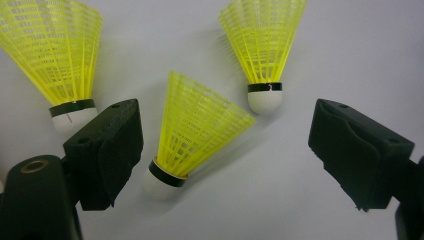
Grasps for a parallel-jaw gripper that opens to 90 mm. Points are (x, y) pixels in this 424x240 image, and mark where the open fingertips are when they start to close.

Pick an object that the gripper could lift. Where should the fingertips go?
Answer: [[154, 87], [242, 151]]

